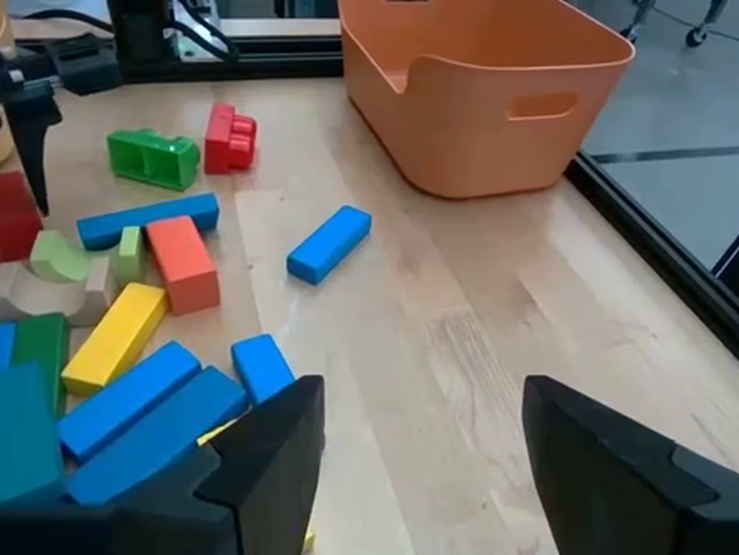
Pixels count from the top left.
Turn the picture a full 360 degrees. Is the blue block at 342,232 now to the right or left of the green block at 153,159?
Right
A mislabeled point sits on the blue block at 342,232 although it was supposed to mark the green block at 153,159. Is the mistake an offset to the right or left?
Right
